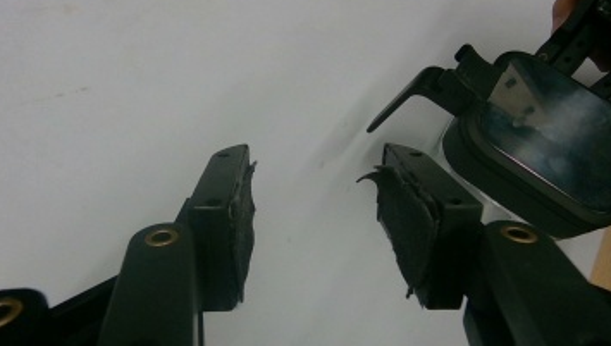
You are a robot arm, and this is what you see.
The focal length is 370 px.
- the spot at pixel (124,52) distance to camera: 24.4 centimetres
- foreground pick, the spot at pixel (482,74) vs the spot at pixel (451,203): the spot at pixel (451,203)
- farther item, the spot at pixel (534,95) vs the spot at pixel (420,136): the spot at pixel (420,136)
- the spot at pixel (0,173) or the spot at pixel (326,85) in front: the spot at pixel (0,173)
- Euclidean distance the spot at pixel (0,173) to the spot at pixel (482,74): 25.2 centimetres
